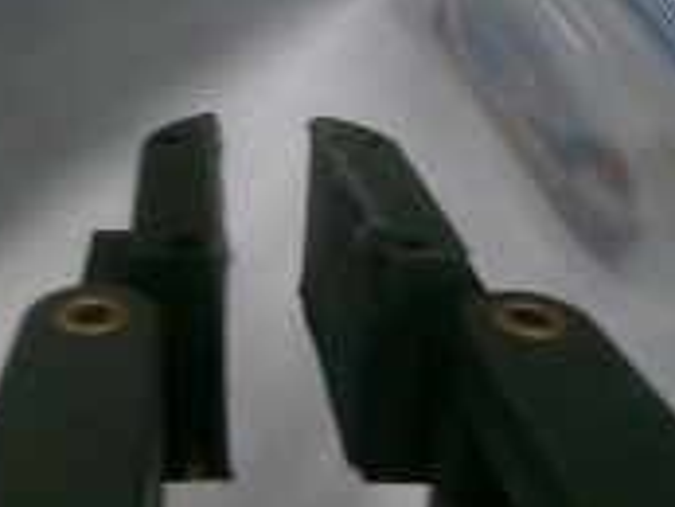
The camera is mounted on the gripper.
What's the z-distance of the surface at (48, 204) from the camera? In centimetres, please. around 12.3 cm
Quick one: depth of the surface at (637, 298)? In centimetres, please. around 13.8 cm
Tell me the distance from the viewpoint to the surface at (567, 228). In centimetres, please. around 14.0 cm
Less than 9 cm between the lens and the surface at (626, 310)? no
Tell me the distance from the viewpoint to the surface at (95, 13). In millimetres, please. around 138 mm
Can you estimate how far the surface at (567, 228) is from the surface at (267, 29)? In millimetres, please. around 59 mm
